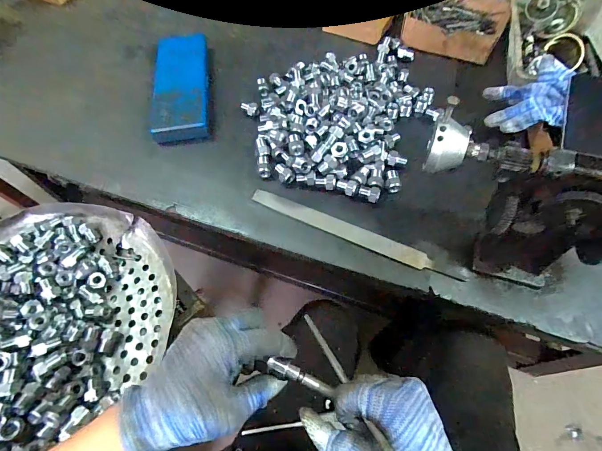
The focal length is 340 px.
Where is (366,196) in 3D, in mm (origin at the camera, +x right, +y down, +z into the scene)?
(92, -41, 469)

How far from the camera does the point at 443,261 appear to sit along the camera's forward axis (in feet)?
1.422

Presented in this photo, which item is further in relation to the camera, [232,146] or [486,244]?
[232,146]

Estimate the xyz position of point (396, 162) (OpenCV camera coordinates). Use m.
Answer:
(0.141, -0.093, 0.498)

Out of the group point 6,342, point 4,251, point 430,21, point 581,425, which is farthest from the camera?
point 581,425

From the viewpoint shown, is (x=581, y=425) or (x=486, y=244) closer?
(x=486, y=244)

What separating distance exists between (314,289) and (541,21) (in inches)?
29.07

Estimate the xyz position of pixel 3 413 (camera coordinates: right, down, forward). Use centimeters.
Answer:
(-32.3, 20.5, 36.6)

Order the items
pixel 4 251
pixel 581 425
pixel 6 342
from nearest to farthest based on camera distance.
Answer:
pixel 6 342, pixel 4 251, pixel 581 425

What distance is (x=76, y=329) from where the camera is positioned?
0.442 m

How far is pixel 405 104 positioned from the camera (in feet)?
1.775

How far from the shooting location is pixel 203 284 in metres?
1.042

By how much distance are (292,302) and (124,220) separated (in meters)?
0.546

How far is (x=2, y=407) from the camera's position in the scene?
0.368 metres

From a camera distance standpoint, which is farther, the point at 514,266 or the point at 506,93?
the point at 506,93

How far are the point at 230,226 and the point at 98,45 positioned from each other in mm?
518

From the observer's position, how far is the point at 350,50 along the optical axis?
2.095 ft

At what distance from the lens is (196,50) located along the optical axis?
620 millimetres

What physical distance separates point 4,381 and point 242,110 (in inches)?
18.75

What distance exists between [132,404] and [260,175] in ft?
1.113

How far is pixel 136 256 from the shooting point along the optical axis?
20.39 inches

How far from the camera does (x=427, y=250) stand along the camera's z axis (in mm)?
442

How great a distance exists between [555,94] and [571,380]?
753 mm
